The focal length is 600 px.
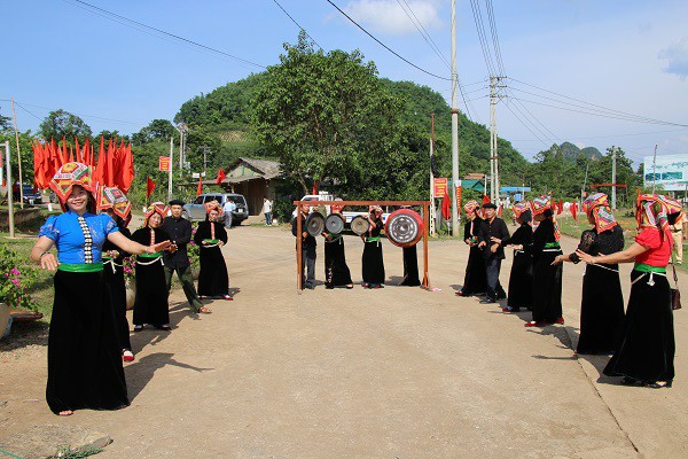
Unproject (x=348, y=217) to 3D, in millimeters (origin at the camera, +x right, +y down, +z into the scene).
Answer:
(194, -581, 29109)

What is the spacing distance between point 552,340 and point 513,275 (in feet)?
7.26

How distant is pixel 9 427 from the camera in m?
5.01

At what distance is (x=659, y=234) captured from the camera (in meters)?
6.09

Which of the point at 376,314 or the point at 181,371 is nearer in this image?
the point at 181,371

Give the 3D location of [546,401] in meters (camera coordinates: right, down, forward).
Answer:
(1.95, 1.66, 5.82)

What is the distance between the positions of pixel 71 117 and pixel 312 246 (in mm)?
43996

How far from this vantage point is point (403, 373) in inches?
265

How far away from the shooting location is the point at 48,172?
11898mm

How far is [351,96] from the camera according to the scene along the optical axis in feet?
105

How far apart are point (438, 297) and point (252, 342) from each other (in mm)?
4946

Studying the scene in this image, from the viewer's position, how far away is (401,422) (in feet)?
17.0

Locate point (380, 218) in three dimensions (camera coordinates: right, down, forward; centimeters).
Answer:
(79, -24, 1316)

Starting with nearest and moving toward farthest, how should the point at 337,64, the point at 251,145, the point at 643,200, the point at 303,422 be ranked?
the point at 303,422 < the point at 643,200 < the point at 337,64 < the point at 251,145

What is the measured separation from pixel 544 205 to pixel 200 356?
5.63m

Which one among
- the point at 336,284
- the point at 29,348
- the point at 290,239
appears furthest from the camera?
the point at 290,239

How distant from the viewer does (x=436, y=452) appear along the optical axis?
4578 mm

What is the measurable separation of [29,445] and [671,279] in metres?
15.0

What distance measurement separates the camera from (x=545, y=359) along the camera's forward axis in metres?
7.39

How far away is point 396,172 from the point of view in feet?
116

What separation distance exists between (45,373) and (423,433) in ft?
14.2

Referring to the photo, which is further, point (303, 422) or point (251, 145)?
point (251, 145)

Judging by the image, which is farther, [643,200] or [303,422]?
[643,200]
